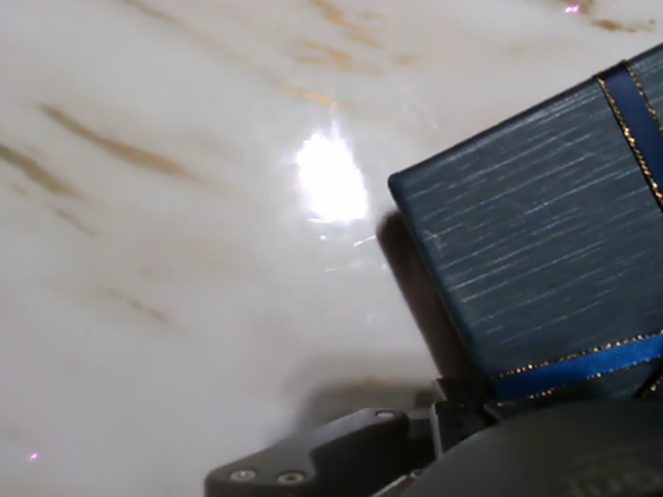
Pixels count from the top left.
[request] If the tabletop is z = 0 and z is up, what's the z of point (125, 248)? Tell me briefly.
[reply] Measured up from the tabletop, point (125, 248) is at 0.0 centimetres.
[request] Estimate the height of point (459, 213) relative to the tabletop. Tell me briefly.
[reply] Relative to the tabletop, the height of point (459, 213) is 7.8 centimetres.
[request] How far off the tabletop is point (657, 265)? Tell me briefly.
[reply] Relative to the tabletop, the height of point (657, 265) is 9.0 centimetres.
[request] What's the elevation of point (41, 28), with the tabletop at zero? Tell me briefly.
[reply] Point (41, 28) is 0.0 centimetres above the tabletop.
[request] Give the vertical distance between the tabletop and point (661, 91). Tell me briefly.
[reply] Relative to the tabletop, the height of point (661, 91) is 9.2 centimetres.
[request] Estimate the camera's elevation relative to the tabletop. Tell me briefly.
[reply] The lens's height over the tabletop is 26.8 centimetres.
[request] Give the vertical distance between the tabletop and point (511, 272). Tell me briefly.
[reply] Relative to the tabletop, the height of point (511, 272) is 8.0 centimetres.
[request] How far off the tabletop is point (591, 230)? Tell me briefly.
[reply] Point (591, 230) is 8.3 centimetres above the tabletop.
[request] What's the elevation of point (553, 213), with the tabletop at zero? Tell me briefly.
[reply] Point (553, 213) is 8.1 centimetres above the tabletop.
